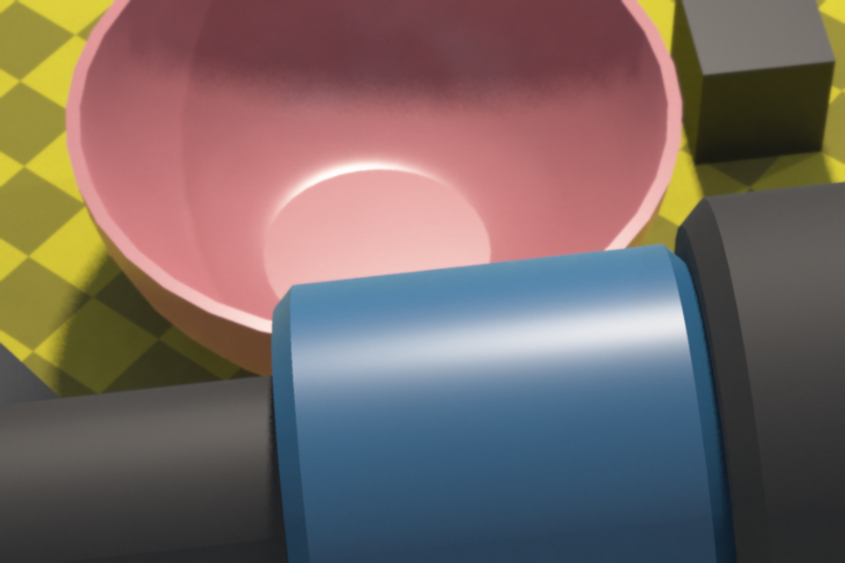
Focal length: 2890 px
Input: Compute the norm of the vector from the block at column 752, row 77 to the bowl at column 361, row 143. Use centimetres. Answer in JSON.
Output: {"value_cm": 9.3}
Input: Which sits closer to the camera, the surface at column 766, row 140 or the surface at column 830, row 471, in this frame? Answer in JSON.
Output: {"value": "surface at column 830, row 471"}
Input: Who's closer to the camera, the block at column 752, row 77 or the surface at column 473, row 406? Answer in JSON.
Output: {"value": "surface at column 473, row 406"}
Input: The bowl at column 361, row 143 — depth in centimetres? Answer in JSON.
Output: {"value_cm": 68.1}
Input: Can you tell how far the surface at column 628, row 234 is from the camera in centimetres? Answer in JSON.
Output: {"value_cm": 59.9}
